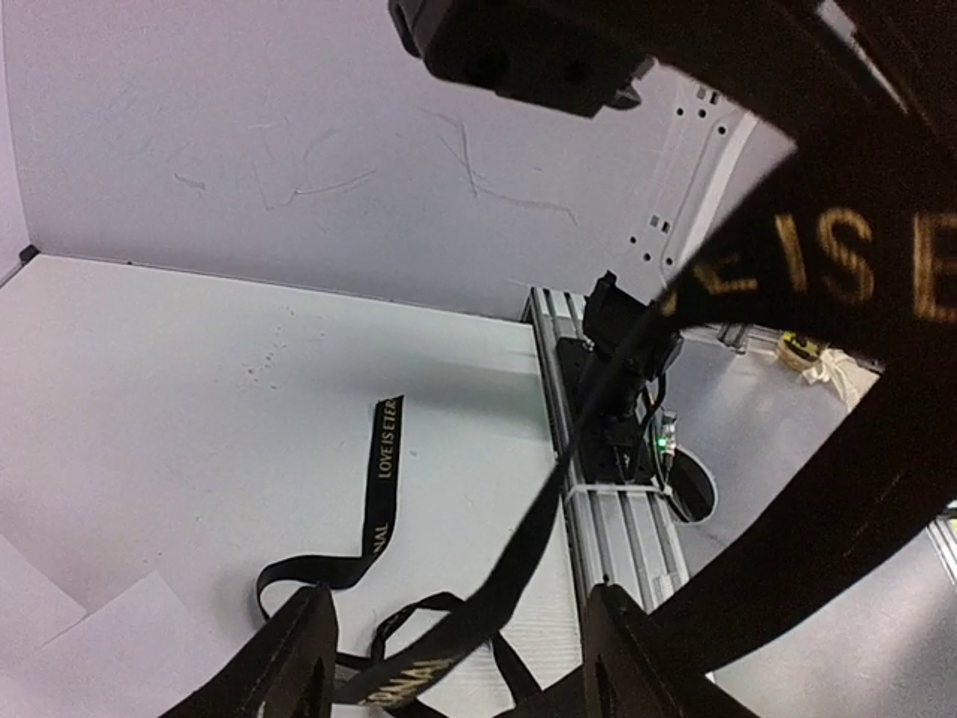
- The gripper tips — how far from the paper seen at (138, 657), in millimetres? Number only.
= 245
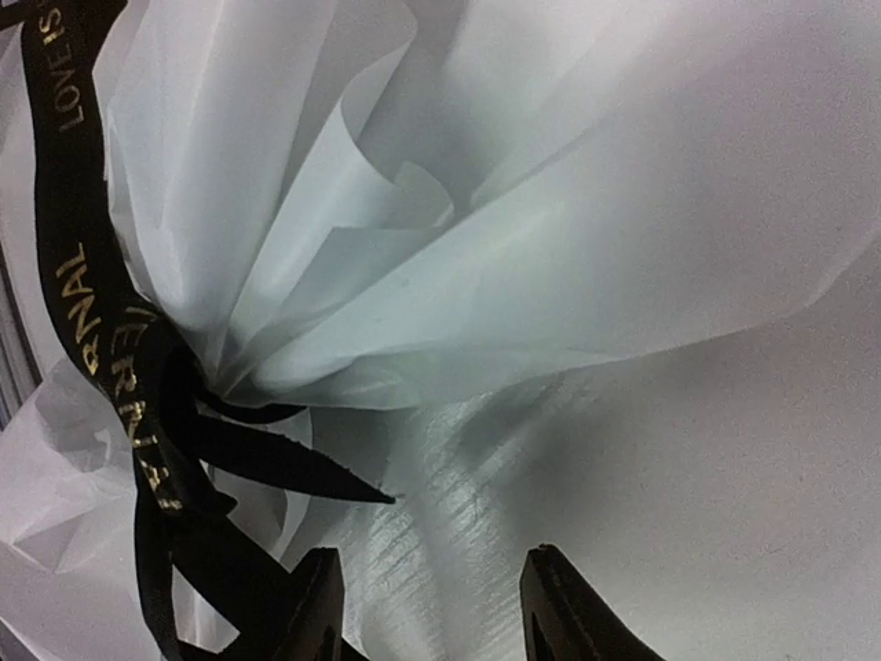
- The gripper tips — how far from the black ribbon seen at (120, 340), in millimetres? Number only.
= 84
